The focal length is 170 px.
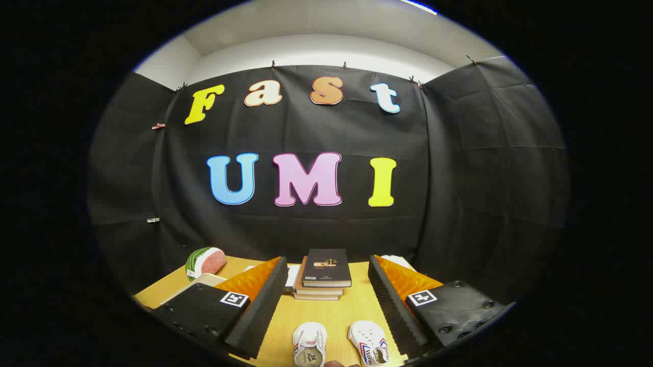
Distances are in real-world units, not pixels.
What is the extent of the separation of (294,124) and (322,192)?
17.79 inches

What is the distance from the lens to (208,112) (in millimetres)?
724

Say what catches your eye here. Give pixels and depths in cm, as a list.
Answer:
- yellow wooden table (332, 311): 41.1 cm
- watermelon-slice prop (205, 261): 49.9 cm

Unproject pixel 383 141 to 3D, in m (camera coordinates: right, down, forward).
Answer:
(0.300, -0.321, 0.895)

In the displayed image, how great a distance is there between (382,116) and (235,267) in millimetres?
1256

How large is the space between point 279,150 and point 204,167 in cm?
48.5

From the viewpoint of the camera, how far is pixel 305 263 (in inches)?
24.73

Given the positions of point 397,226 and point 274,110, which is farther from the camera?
point 397,226

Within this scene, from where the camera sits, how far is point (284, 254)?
871mm

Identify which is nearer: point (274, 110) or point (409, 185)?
point (274, 110)

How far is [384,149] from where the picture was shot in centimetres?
89.9

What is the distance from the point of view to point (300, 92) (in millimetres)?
807

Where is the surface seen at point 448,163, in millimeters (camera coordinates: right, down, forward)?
(706, -181, 817)

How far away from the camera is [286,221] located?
86.7 cm

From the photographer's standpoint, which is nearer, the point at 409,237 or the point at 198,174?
the point at 198,174

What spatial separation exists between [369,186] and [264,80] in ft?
3.237

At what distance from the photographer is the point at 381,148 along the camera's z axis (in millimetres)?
896

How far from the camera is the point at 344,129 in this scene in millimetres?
861
